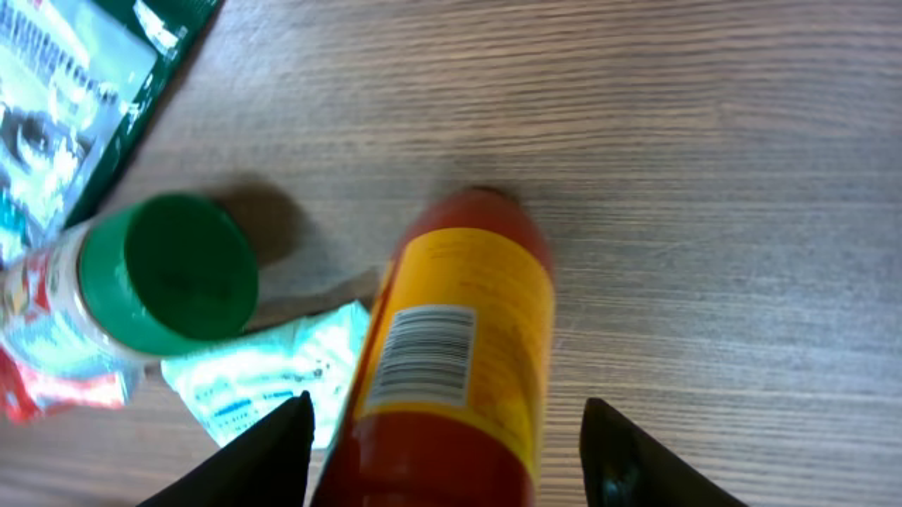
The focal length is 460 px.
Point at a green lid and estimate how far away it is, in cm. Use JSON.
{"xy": [167, 265], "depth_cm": 17.3}
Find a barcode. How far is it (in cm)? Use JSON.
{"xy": [427, 351], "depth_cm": 10.5}
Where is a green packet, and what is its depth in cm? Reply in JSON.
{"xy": [92, 54], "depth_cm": 17.7}
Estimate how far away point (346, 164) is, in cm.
19.5
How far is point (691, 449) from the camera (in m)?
0.237
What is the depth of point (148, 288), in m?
0.165
